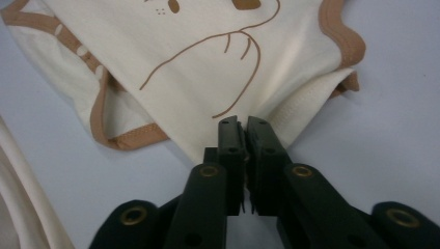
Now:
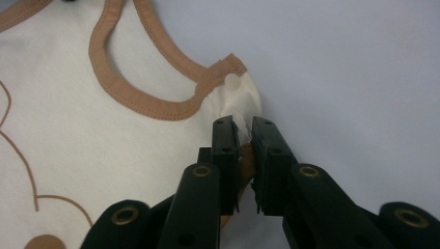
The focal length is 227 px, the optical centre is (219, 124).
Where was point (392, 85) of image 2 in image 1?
out of view
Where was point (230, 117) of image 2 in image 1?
moved
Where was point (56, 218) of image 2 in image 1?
out of view
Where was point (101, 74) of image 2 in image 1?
out of view
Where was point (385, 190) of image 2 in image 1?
out of view
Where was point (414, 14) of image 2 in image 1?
out of view
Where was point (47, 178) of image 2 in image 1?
out of view
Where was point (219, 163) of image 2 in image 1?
on the gripper
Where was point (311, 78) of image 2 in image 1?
out of view
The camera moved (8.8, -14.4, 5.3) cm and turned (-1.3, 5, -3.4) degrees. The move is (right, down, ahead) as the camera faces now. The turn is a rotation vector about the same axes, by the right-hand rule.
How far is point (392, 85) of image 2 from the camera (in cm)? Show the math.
In image 1: out of view, so can't triangulate
Depth by eye ≈ 14.7 cm
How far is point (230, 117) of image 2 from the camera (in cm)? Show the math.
In image 1: it moved, so can't triangulate
Depth by eye ≈ 10.3 cm
